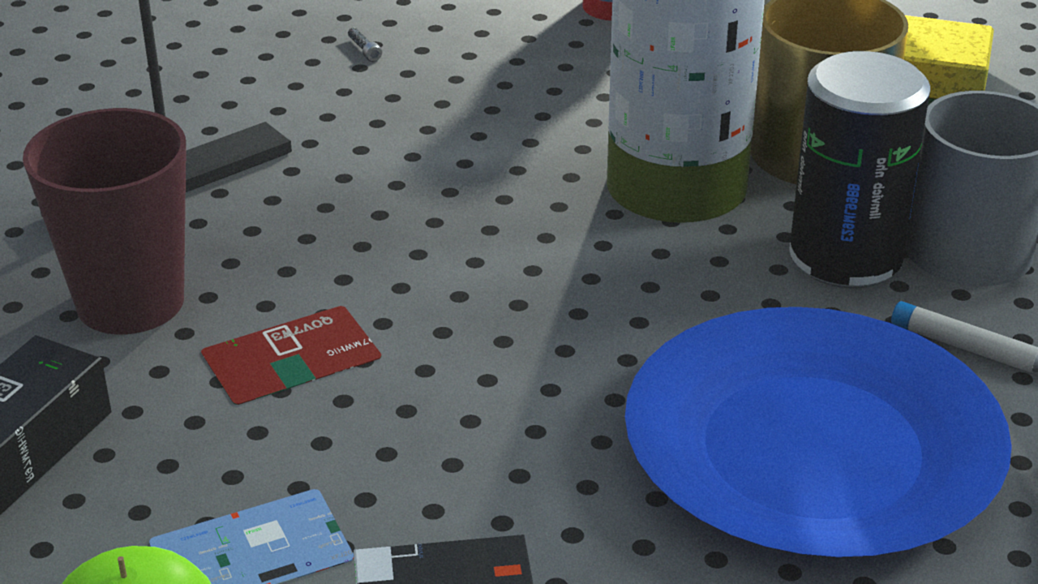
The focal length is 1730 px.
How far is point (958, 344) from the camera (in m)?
0.94
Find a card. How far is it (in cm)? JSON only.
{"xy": [263, 542], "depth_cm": 82.5}
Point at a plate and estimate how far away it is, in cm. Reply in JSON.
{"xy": [818, 431], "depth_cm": 88.4}
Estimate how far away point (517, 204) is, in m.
1.06
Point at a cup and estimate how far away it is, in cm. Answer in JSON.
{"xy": [117, 225], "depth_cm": 90.4}
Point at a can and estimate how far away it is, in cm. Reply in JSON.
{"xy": [858, 168], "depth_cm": 94.0}
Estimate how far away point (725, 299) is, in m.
0.98
